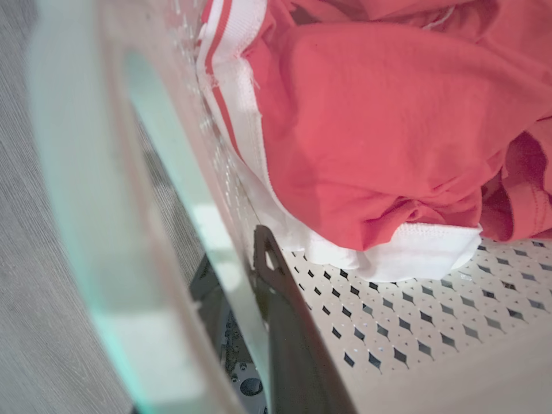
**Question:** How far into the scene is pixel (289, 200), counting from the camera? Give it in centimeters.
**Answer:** 13.0 cm

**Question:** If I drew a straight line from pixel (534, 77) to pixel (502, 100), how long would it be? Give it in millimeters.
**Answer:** 19 mm

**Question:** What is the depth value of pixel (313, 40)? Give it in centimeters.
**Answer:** 11.2 cm

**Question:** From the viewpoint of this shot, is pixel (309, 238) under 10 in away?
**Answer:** Yes

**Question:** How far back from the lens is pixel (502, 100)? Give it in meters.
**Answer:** 0.127 m

